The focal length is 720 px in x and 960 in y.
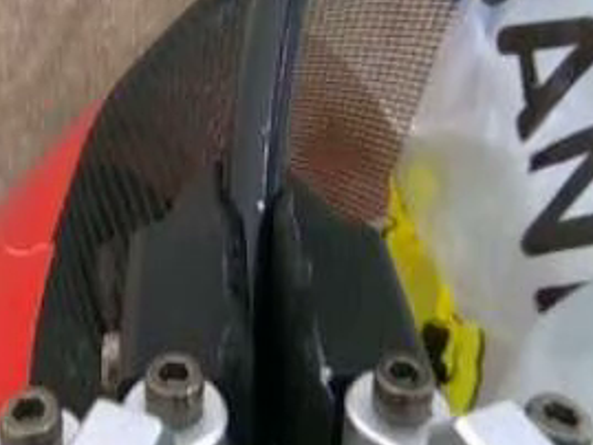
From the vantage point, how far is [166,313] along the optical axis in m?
0.10

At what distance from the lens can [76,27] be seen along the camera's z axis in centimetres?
45.1

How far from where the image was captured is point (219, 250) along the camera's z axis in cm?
11.5

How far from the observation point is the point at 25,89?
0.43 metres

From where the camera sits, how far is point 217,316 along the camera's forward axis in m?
0.10

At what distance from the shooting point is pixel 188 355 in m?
0.10
